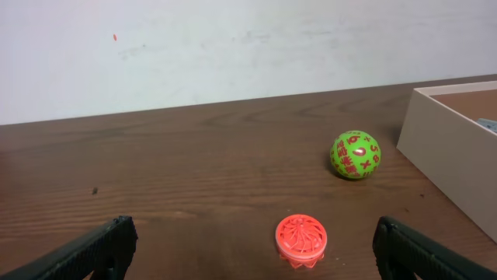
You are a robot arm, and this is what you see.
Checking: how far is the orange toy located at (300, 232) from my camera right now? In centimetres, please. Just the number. 26.0
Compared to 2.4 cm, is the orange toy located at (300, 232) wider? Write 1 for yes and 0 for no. 1
